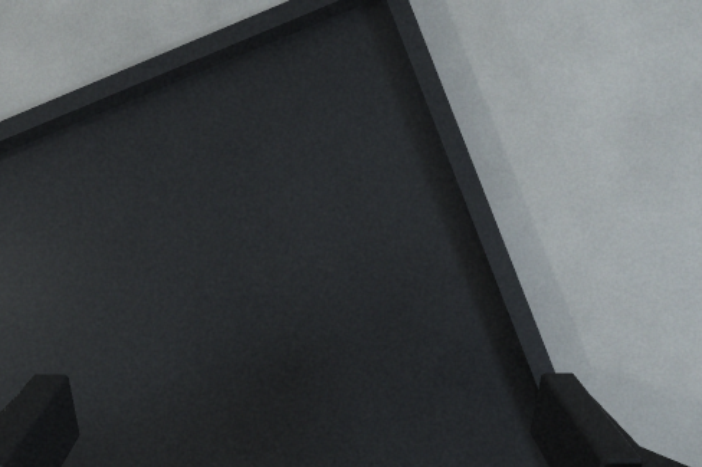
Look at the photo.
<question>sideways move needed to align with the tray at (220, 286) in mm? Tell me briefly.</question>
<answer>Just about 30 mm left.</answer>
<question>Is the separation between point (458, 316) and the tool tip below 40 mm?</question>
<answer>no</answer>
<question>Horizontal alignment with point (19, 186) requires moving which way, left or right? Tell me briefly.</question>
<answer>Point (19, 186)? left.</answer>
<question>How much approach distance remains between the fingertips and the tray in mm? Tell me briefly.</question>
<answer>74 mm from the fingertips.</answer>
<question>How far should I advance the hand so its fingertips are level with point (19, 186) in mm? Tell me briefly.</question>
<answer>Point (19, 186): 97 mm.</answer>
